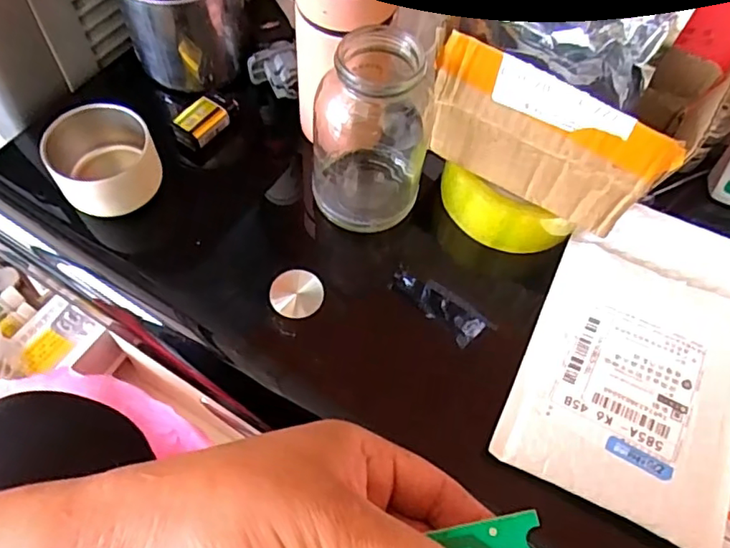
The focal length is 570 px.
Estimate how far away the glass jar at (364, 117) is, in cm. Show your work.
Edges: (376, 25), (366, 233)
Actual size ≈ 13.3 cm
Apparent size = √((376 − 366)² + (233 − 25)²) = 208 px
Depth = focal length × actual size / apparent size = 570 × 13.3 / 208 = 36.4 cm
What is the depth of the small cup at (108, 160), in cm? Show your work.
Edges: (40, 158), (160, 159)
Actual size ≈ 8.0 cm
Apparent size = √((160 − 40)² + (159 − 158)²) = 120 px
Depth = focal length × actual size / apparent size = 570 × 8.0 / 120 = 38.0 cm
